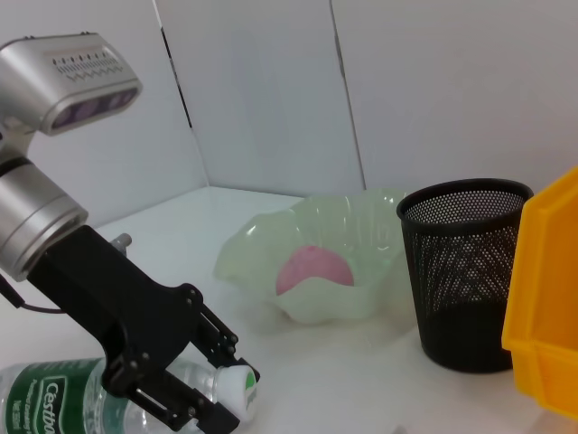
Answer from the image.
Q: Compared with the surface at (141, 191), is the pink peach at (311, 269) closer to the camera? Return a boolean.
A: True
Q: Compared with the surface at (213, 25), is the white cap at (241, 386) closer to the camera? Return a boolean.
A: True
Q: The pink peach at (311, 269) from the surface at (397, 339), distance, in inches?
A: 3.6 in
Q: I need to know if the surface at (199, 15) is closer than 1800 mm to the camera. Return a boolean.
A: True
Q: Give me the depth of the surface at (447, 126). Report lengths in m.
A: 0.588 m
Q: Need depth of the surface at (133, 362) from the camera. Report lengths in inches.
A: 10.9 in
